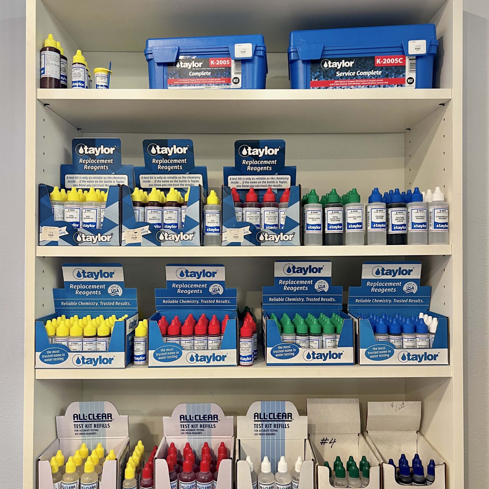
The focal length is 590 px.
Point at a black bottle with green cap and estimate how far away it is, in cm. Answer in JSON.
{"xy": [333, 220], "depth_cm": 121.0}
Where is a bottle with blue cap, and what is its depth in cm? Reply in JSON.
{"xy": [417, 219], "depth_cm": 119.7}
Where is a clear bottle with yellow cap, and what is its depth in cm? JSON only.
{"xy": [212, 221], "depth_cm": 120.5}
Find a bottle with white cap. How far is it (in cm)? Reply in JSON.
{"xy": [437, 218], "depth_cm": 119.4}
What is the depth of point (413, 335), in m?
1.206
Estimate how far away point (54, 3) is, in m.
1.239
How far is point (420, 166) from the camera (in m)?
1.347
